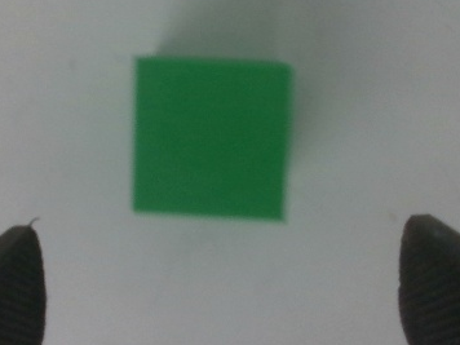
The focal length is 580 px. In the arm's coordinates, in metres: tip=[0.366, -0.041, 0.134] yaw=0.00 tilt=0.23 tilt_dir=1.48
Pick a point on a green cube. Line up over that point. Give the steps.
Green cube: at (211, 102)
Spot straight below the gripper: (210, 184)
Error right in the picture ~ 0.001 m
Error up in the picture ~ 0.026 m
Picture right, in the arm's axes = (cos(yaw), sin(yaw)) = (cos(0.00), sin(0.00)) = (1.000, 0.000)
Picture up, in the arm's axes = (-sin(yaw), cos(yaw)) = (0.000, 1.000)
Move = error right * picture right + error up * picture up = 0.001 * (1.000, 0.000) + 0.026 * (0.000, 1.000) = (0.001, 0.026) m
Target = tip + move = (0.366, -0.041) + (0.001, 0.026) = (0.367, -0.015) m
Length of the move = sqrt(0.001**2 + 0.026**2) = 0.026 m
Lined up before moving (within 0.02 m)? 0.026 >= 0.02, so no
